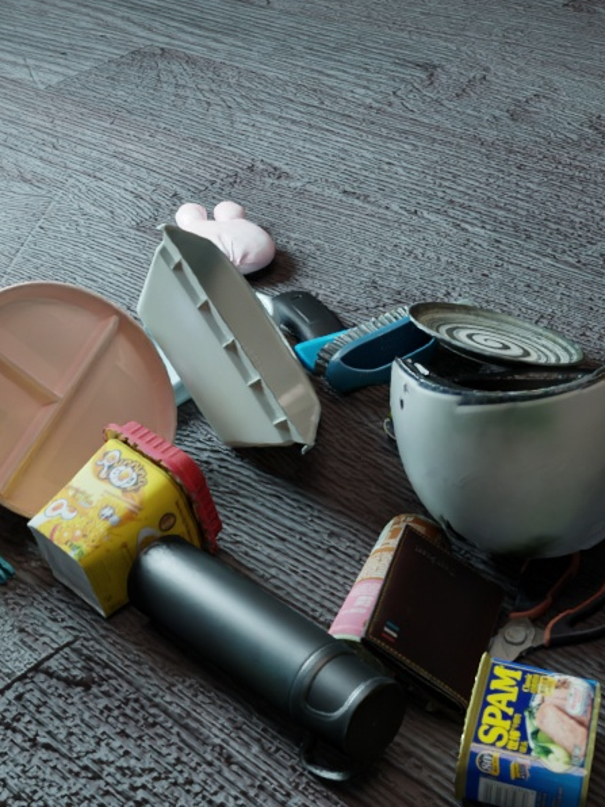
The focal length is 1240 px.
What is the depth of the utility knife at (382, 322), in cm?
130.9
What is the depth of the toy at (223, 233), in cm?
148.8
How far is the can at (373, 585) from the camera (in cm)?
95.7
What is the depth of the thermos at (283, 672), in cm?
90.8
